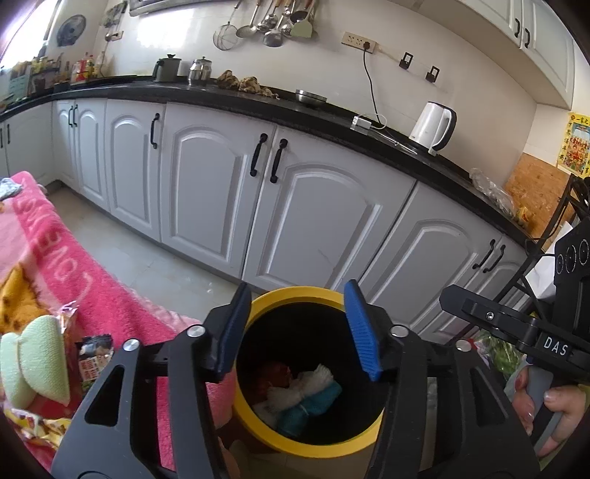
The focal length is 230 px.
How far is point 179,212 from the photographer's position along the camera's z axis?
2.525 ft

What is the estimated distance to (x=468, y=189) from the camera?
1.604ft

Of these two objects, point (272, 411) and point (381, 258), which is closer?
point (272, 411)

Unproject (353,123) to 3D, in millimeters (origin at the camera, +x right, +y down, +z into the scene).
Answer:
(226, -425, 780)

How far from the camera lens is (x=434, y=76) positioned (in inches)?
28.31

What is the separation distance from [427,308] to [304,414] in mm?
640

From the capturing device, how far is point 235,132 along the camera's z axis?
57.5cm

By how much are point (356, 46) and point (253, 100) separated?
73.2cm

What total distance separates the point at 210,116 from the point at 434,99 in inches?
39.65

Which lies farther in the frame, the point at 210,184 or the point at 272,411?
the point at 210,184

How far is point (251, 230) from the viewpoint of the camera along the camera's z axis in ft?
2.415

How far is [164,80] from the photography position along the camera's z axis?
2.927 ft

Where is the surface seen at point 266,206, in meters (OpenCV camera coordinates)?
(-0.085, -0.084, 0.673)

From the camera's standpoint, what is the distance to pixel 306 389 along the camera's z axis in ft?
1.210

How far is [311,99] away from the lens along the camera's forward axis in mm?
832

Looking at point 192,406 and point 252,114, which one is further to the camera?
point 252,114

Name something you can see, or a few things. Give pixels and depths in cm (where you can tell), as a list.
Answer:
- snack wrapper (94, 359)
- pale green sponge (35, 365)
- reddish scrap (275, 372): 43.6 cm
- yellow-rimmed bin (309, 440)
- teal cloth (313, 404): 35.6 cm

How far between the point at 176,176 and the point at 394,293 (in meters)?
0.867
